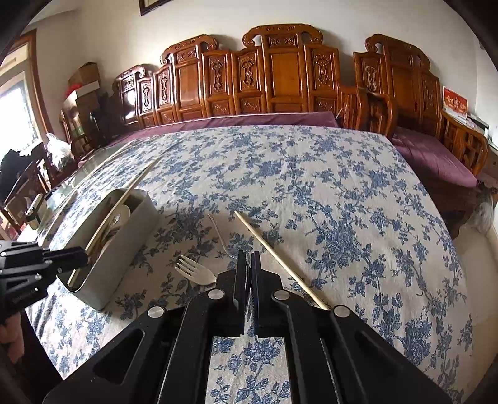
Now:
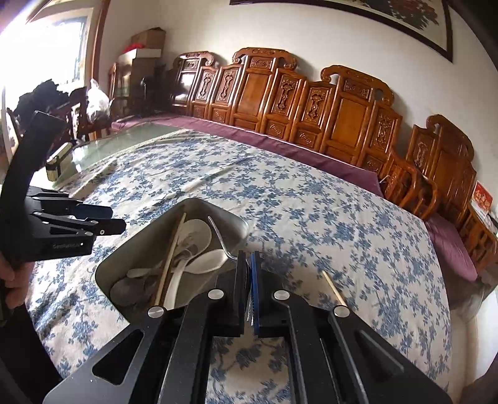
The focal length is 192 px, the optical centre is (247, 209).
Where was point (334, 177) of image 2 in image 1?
[267, 126]
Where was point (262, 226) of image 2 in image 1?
[180, 191]
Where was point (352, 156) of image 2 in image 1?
[301, 104]
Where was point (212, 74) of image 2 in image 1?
[148, 83]
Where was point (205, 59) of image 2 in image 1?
[138, 72]
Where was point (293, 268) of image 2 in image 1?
[205, 218]
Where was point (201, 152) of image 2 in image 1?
[140, 155]
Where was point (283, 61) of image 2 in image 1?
[205, 44]
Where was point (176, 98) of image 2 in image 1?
[127, 117]
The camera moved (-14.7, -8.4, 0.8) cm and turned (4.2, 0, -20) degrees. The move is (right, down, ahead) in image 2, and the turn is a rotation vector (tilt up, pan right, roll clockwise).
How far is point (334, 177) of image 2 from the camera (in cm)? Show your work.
In image 1: (267, 126)
Lens distortion: too large to triangulate
Estimated depth ≈ 59.6 cm
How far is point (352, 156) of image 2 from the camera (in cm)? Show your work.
In image 1: (301, 104)
Lens distortion: too large to triangulate
Estimated depth ≈ 107.0 cm
